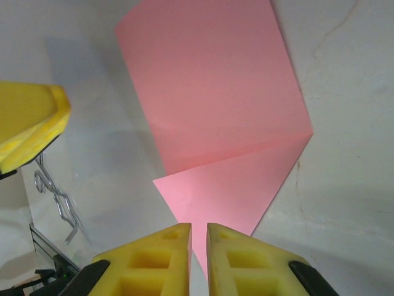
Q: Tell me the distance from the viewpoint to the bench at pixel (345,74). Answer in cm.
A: Approximately 9.7 centimetres
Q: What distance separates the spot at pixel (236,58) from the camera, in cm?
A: Approximately 13.0 centimetres
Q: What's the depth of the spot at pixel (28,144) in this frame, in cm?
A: Approximately 13.6 centimetres
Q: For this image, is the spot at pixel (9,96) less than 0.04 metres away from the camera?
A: Nope
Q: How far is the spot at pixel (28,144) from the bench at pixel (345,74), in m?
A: Approximately 0.163 metres
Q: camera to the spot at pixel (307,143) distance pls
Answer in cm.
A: Approximately 11.3 centimetres
